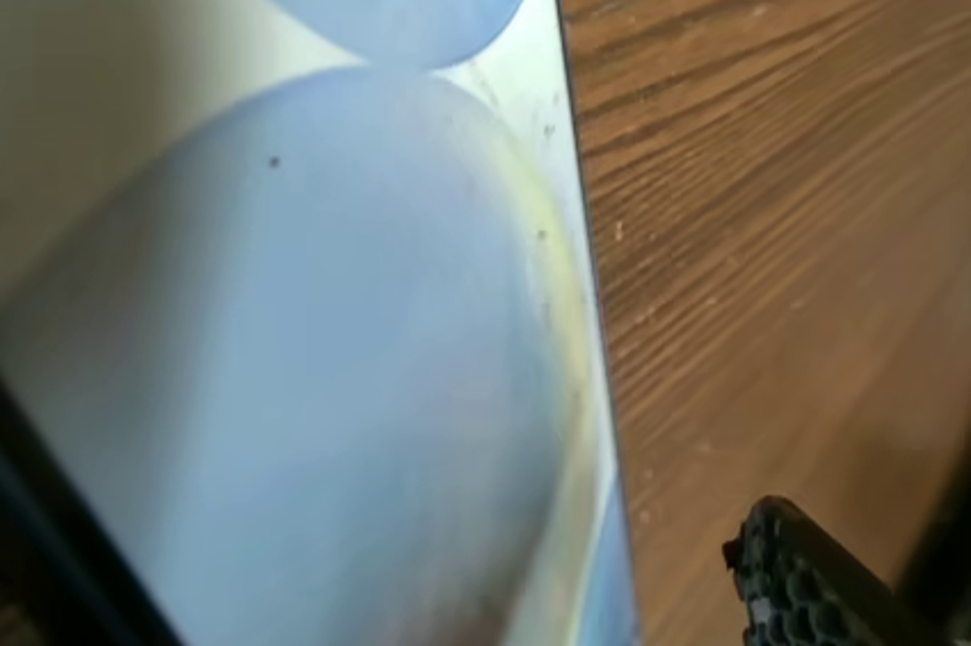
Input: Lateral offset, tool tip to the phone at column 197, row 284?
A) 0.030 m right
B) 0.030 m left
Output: B
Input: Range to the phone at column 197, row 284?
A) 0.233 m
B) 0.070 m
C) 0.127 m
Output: B
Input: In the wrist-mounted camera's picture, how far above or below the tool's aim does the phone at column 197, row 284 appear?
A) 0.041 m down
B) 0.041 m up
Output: B
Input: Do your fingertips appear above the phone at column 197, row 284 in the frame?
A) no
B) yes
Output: A
